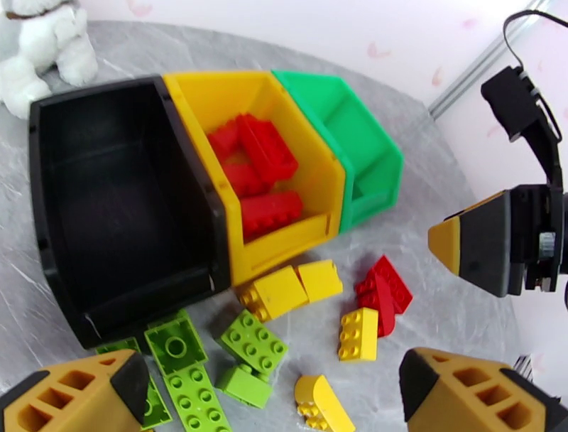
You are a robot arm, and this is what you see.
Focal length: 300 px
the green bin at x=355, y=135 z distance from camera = 36.2 cm.
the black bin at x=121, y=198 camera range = 23.4 cm.
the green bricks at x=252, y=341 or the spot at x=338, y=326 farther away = The spot at x=338, y=326.
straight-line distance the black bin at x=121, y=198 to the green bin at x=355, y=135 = 28.4 cm.
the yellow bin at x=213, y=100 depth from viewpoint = 27.2 cm.
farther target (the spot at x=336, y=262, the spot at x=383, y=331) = The spot at x=336, y=262.
